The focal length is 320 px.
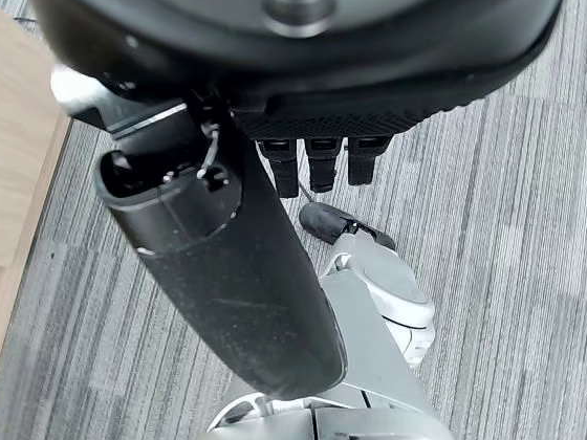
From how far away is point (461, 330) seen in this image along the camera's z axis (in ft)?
1.874

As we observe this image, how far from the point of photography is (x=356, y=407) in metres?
0.151

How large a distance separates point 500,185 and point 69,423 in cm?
93.2

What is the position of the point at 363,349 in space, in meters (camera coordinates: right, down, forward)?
(0.043, 0.080, 0.197)

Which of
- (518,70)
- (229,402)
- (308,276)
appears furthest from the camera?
(229,402)

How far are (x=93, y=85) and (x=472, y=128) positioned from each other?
0.700 meters

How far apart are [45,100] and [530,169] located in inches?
36.25

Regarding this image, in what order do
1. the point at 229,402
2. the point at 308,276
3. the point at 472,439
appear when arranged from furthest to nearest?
the point at 472,439 > the point at 229,402 > the point at 308,276

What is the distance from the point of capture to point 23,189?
60.7cm

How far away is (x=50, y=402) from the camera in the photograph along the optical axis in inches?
24.11

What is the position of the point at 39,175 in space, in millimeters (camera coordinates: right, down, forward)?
(-506, -88, 634)

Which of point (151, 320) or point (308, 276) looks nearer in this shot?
point (308, 276)

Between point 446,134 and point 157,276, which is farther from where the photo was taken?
point 446,134

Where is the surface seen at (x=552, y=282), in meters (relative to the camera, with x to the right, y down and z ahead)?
(0.455, 0.110, 0.571)

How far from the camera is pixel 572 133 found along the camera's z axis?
60.5 cm

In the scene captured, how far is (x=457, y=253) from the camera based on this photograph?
0.591 m

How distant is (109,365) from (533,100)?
37.68 inches

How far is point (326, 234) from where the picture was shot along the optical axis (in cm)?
59.2

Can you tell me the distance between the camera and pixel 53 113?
63.7cm

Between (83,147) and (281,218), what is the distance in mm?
767

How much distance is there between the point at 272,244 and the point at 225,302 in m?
0.015

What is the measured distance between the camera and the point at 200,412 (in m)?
0.589
